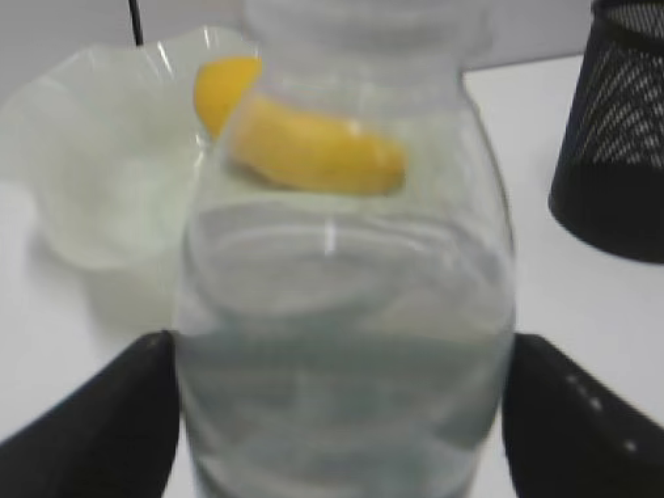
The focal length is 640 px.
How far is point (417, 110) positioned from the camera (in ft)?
1.131

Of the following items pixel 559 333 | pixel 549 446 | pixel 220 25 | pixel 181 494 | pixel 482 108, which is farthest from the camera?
pixel 482 108

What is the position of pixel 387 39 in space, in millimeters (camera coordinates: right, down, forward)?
(36, -138, 420)

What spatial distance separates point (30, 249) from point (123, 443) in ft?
0.710

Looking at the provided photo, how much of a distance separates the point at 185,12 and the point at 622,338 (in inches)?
11.00

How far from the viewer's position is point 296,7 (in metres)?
0.383

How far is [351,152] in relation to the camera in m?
0.300

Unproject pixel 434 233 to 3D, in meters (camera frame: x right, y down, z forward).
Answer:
(0.046, -0.007, 0.289)

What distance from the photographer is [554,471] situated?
0.099 metres

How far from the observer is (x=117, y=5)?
34.7cm

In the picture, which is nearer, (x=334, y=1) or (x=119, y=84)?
(x=119, y=84)

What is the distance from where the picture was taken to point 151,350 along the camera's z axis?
0.109 m

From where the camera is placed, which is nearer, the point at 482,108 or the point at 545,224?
the point at 545,224

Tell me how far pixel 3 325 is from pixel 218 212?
0.317ft

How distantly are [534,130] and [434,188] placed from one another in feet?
0.337

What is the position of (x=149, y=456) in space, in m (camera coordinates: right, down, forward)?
(-0.029, 0.033, 0.106)

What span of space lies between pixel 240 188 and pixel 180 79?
0.080 metres

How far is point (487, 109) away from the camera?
0.409m

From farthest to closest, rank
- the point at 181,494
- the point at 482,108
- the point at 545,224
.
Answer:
1. the point at 482,108
2. the point at 545,224
3. the point at 181,494

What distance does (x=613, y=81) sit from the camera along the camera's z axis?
256mm

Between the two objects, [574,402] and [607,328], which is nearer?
[574,402]

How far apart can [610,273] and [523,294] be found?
0.044 metres

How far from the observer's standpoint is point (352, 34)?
40.7 cm
